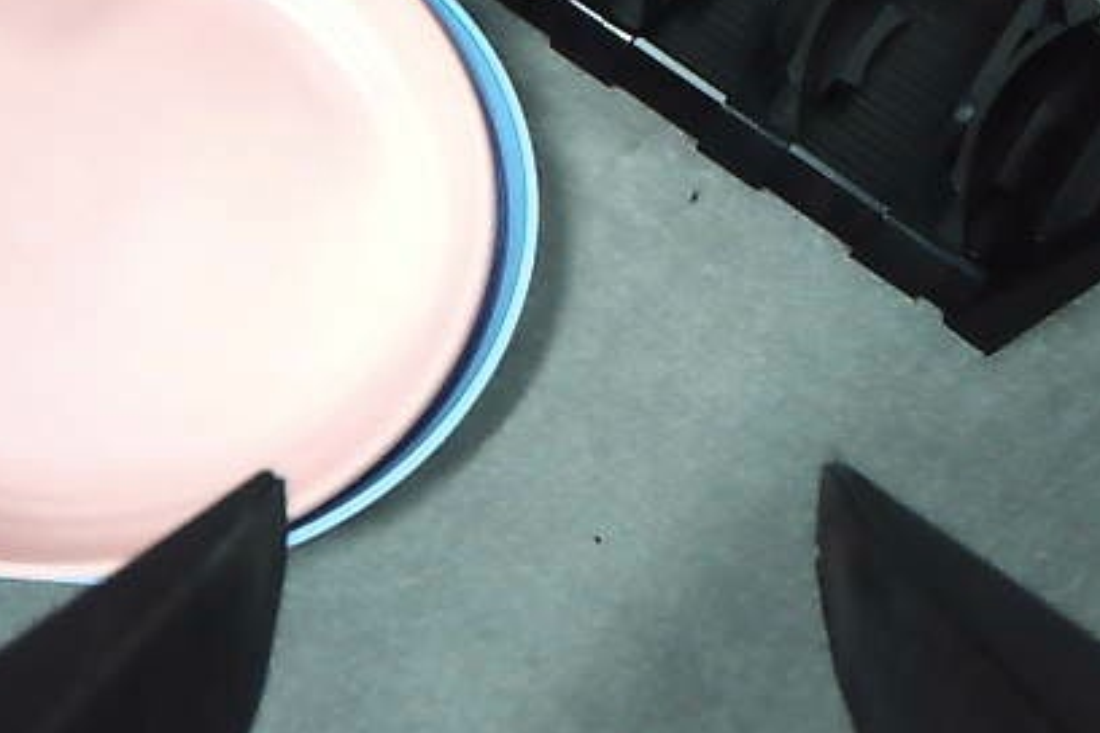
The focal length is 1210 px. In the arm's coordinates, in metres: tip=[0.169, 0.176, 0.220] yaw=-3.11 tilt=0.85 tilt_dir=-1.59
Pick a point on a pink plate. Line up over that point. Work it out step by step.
Pink plate: at (87, 200)
Where the gripper would land: (489, 712)
Gap right in the image ≈ -0.115 m
Gap up in the image ≈ 0.127 m
Image right, in the arm's axes = (cos(yaw), sin(yaw)) = (cos(-3.11), sin(-3.11)) = (-1.000, -0.032)
Image up, in the arm's axes = (-sin(yaw), cos(yaw)) = (0.032, -1.000)
Move = gap right × image right + gap up × image up = -0.115 × (-1.000, -0.032) + 0.127 × (0.032, -1.000) = (0.119, -0.123) m
Target = tip + move = (0.169, 0.176) + (0.119, -0.123) = (0.288, 0.053) m
Distance to move = √(0.119² + (-0.123)²) = 0.171 m
Lined up to begin with (within 0.02 m)? 0.171 ≥ 0.02, so no
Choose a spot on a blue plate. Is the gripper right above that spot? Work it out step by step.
Blue plate: at (518, 192)
Where the gripper would land: (489, 712)
Gap right in the image ≈ 0.002 m
Gap up in the image ≈ 0.130 m
Image right, in the arm's axes = (cos(yaw), sin(yaw)) = (cos(-3.11), sin(-3.11)) = (-1.000, -0.032)
Image up, in the arm's axes = (-sin(yaw), cos(yaw)) = (0.032, -1.000)
Move = gap right × image right + gap up × image up = 0.002 × (-1.000, -0.032) + 0.130 × (0.032, -1.000) = (0.002, -0.130) m
Target = tip + move = (0.169, 0.176) + (0.002, -0.130) = (0.171, 0.046) m
Distance to move = √(0.002² + (-0.130)²) = 0.130 m
Lined up (within 0.02 m)? 0.130 ≥ 0.02, so no
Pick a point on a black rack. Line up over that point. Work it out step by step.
Black rack: at (866, 47)
Where the gripper would land: (489, 712)
Gap right in the image ≈ 0.110 m
Gap up in the image ≈ 0.194 m
Image right, in the arm's axes = (cos(yaw), sin(yaw)) = (cos(-3.11), sin(-3.11)) = (-1.000, -0.032)
Image up, in the arm's axes = (-sin(yaw), cos(yaw)) = (0.032, -1.000)
Move = gap right × image right + gap up × image up = 0.110 × (-1.000, -0.032) + 0.194 × (0.032, -1.000) = (-0.104, -0.198) m
Target = tip + move = (0.169, 0.176) + (-0.104, -0.198) = (0.065, -0.022) m
Distance to move = √((-0.104)² + (-0.198)²) = 0.224 m
Lined up to begin with (within 0.02 m)? 0.224 ≥ 0.02, so no
